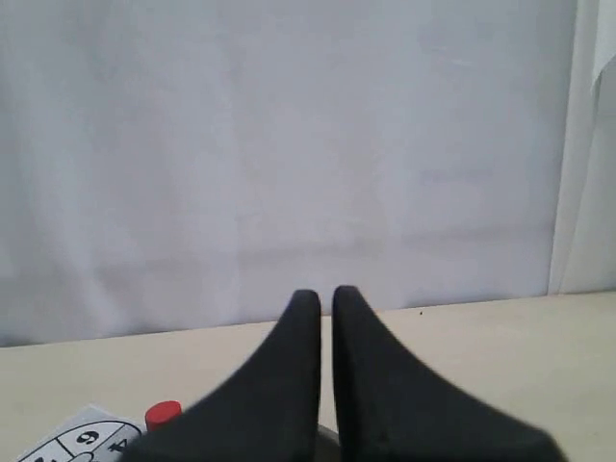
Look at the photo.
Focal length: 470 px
**Identify whichever of pixel (349, 438) and pixel (528, 312) lies farther from the camera. Format: JSON**
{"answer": "pixel (528, 312)"}

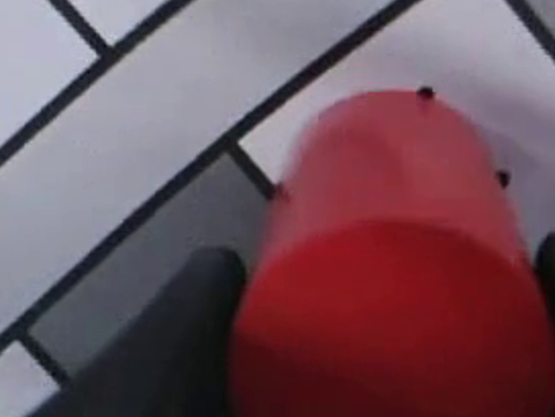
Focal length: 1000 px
**Identify whichever of pixel (321, 189) and pixel (70, 391) lies farther from the camera. Format: JSON**
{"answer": "pixel (321, 189)"}

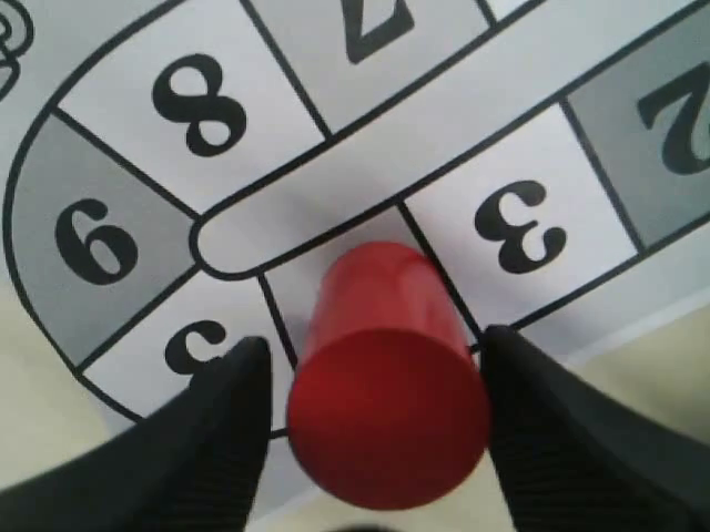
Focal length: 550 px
**Identify whichever of pixel (123, 272) and pixel (83, 478) lies farther from the camera. Format: JSON**
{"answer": "pixel (123, 272)"}

